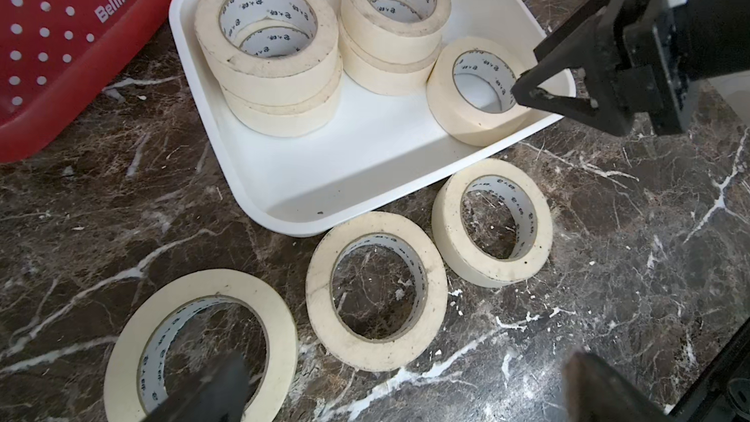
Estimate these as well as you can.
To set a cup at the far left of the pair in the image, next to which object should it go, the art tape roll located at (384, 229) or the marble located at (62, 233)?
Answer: the marble
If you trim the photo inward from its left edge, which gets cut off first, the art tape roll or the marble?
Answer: the marble
